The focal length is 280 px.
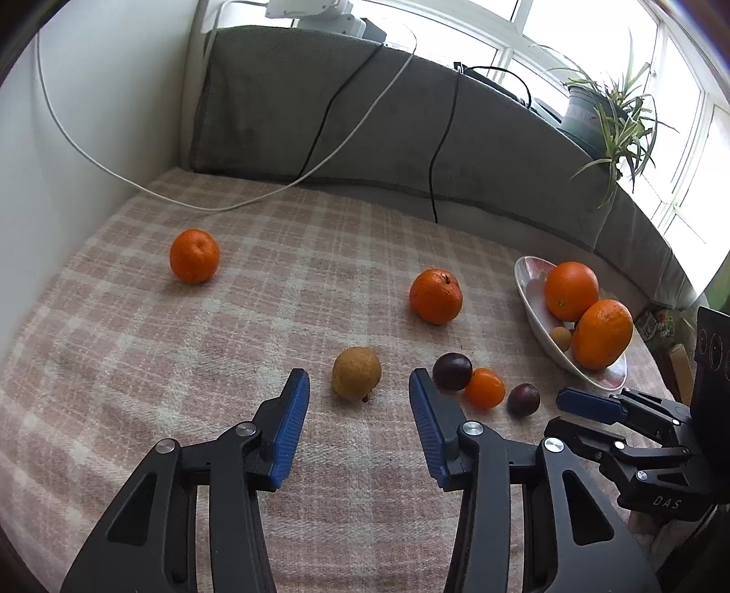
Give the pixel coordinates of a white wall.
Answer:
(114, 99)

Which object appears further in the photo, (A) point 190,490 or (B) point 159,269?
(B) point 159,269

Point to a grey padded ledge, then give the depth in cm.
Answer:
[395, 133], 29.1 cm

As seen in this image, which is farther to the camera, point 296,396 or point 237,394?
point 237,394

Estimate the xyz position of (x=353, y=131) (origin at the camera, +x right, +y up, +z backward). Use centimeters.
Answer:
(-0.7, 18.8, -26.7)

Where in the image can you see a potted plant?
(607, 110)

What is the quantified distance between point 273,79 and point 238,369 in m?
0.31

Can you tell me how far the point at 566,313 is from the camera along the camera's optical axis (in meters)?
0.23

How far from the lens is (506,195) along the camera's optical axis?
34.5 centimetres

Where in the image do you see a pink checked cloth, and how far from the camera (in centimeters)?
(274, 282), 19.3 centimeters

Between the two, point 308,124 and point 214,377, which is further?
point 308,124

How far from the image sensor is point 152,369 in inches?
4.72

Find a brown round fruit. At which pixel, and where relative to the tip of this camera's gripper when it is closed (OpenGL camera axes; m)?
(357, 372), offset (-0.002, -0.001, -0.011)

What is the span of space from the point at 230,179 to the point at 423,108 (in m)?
0.24

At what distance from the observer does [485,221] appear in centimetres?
37.2

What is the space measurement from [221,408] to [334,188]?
0.987 feet

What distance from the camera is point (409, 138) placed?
295mm

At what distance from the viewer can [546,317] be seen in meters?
0.25

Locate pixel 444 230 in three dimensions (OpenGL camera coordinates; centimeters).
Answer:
(10.3, 9.0, -32.9)

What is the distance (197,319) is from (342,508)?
0.439 feet

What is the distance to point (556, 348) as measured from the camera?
17.6 centimetres

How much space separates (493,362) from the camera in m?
0.20
